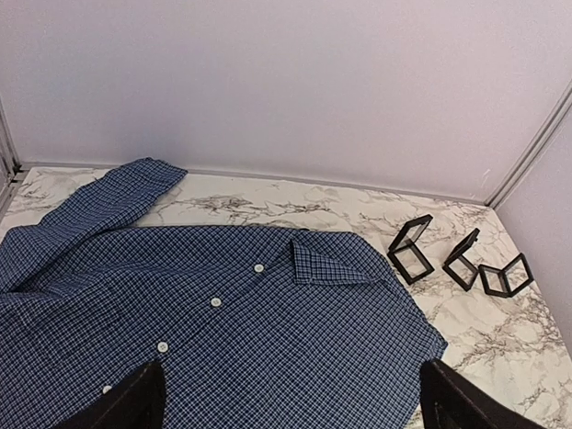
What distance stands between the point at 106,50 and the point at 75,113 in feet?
0.427

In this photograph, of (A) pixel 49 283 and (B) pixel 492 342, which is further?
(B) pixel 492 342

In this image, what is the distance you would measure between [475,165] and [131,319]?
76.9cm

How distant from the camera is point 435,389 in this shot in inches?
3.07

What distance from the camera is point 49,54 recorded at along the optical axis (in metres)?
0.347

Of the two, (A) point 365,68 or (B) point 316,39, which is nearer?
(B) point 316,39

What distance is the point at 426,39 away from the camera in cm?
42.8

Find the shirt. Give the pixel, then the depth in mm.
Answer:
[265,335], 361 mm

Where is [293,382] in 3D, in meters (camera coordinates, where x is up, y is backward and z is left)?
(-0.197, -0.328, -0.009)

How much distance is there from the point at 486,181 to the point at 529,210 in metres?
0.148

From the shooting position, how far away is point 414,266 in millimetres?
503

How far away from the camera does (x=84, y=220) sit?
0.397m

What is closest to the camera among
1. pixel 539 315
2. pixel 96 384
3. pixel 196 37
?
pixel 96 384

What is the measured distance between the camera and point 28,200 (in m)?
0.405

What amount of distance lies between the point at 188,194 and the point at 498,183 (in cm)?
78.1

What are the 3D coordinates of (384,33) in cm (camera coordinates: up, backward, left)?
(28.7, -41.8, -15.5)

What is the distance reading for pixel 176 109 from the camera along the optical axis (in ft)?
1.547

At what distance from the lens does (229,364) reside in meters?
0.320
